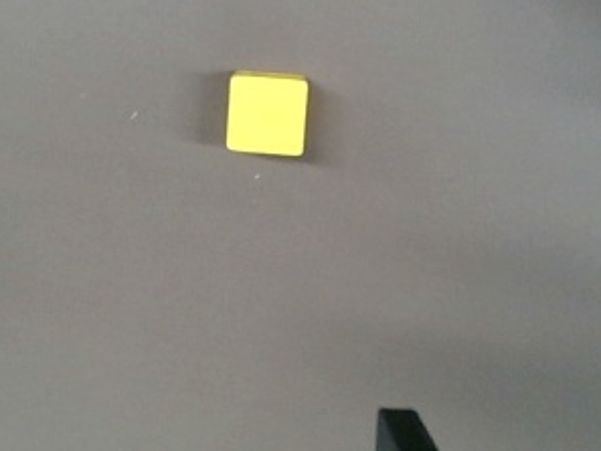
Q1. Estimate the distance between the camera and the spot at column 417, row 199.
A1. 57.1 cm

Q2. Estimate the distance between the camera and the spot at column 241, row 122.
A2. 50.5 cm

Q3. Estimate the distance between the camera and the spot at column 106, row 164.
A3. 56.2 cm

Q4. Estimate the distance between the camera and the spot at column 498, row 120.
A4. 55.6 cm

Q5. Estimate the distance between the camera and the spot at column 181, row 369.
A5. 60.5 cm

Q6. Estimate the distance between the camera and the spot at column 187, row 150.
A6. 56.0 cm

